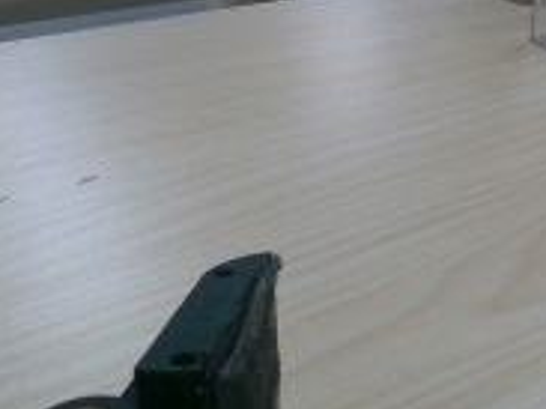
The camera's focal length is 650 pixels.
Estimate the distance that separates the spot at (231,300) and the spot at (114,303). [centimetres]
about 14.1 centimetres

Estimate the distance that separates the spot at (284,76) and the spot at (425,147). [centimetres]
about 11.0 centimetres

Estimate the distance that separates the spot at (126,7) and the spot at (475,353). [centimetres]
about 143.6 centimetres

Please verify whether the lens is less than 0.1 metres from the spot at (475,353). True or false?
false

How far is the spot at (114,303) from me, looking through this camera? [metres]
about 0.219 metres

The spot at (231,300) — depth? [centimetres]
about 8.6 centimetres

